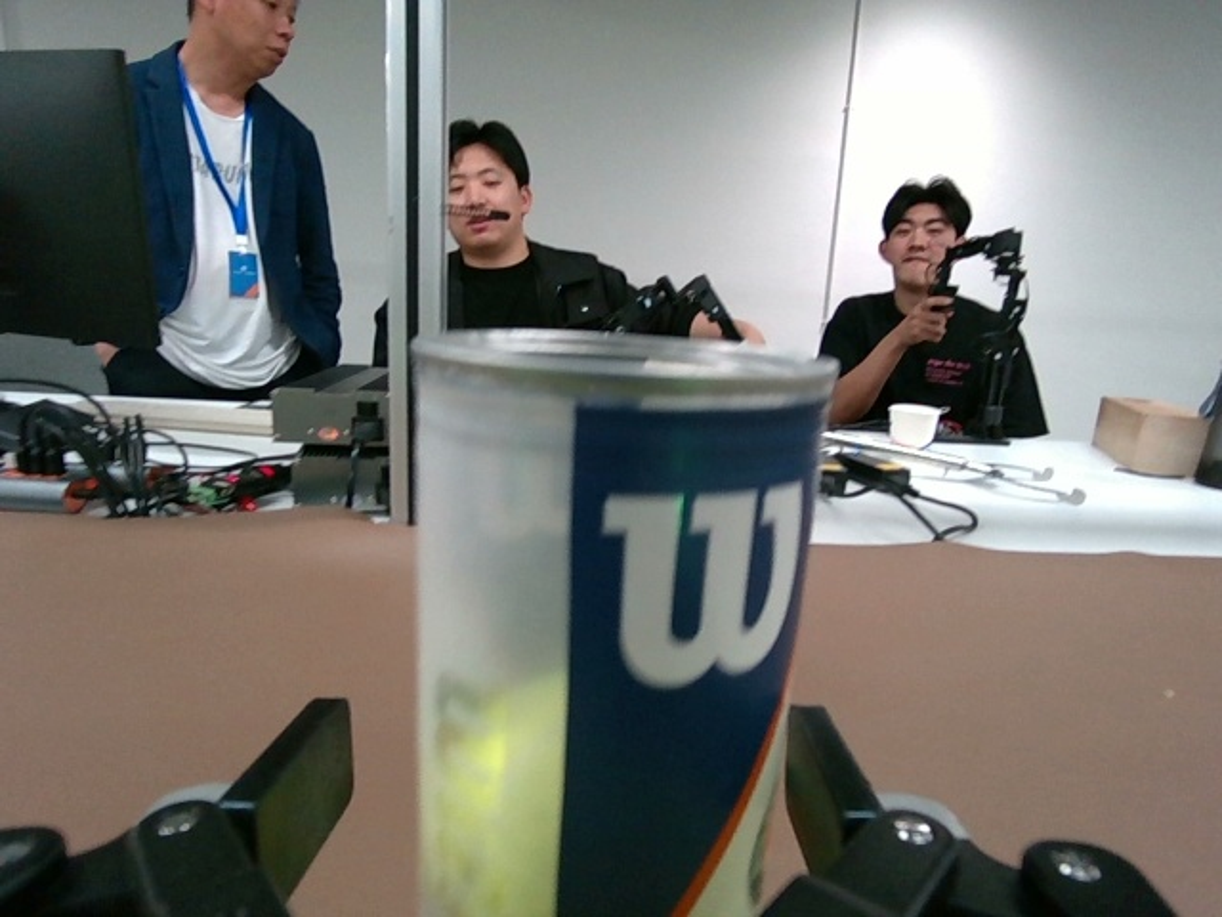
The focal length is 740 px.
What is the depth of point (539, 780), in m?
0.12
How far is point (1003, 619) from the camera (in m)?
0.55
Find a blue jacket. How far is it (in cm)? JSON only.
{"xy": [287, 167], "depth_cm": 153.6}
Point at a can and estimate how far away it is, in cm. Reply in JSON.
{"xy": [617, 486], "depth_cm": 10.7}
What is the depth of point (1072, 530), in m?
0.82
